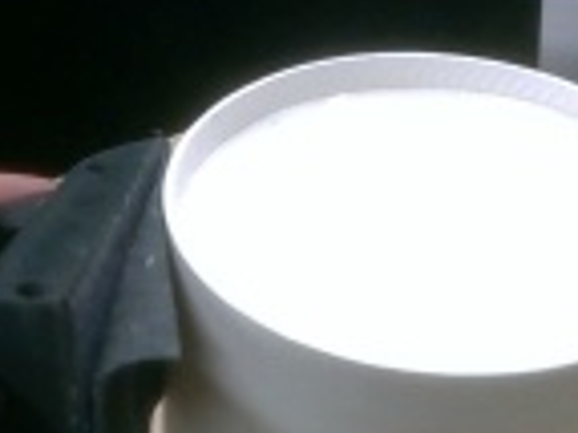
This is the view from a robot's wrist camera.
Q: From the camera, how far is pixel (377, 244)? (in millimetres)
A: approx. 83 millimeters
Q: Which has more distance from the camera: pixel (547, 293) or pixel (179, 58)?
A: pixel (179, 58)
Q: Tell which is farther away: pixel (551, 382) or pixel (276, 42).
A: pixel (276, 42)
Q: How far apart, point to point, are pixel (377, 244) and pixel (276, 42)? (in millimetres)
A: approx. 1521 millimeters
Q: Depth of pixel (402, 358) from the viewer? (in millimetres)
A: approx. 70 millimeters
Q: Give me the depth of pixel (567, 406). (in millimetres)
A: approx. 71 millimeters
